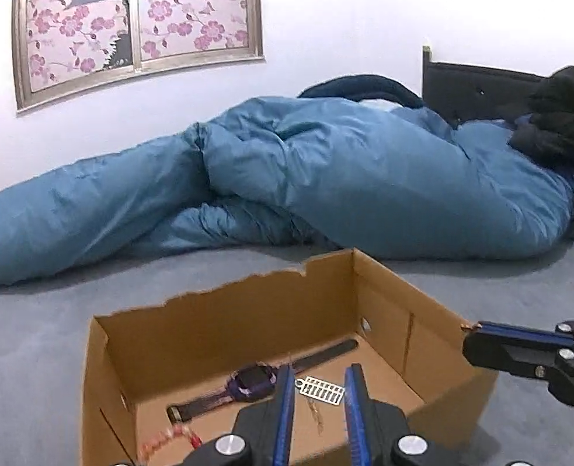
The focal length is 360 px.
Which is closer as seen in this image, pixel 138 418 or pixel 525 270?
pixel 138 418

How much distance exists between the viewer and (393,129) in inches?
22.23

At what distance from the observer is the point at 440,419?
0.205 m

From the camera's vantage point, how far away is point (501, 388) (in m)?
0.312

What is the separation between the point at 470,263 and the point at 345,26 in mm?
1890

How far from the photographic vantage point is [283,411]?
0.293 feet

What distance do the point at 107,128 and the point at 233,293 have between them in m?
1.701

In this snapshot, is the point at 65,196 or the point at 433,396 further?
the point at 65,196

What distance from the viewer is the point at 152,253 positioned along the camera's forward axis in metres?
0.708

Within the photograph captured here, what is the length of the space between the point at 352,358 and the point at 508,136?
32.16 inches

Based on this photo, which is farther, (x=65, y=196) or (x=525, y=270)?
(x=65, y=196)

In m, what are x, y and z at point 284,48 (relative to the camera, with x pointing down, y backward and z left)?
(-1.069, -1.873, 0.034)

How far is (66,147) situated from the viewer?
5.262 ft

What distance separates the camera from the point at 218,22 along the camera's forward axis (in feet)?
5.835

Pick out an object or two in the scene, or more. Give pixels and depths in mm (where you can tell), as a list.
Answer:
- cardboard box (219, 330): 364 mm
- white tag (321, 387)
- purple watch (250, 382): 345 mm
- beaded bracelet (164, 441)

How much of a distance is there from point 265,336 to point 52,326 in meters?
0.381

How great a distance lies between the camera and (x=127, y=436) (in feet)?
0.885

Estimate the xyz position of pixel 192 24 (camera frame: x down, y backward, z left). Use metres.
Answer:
(-1.192, -1.732, 0.540)
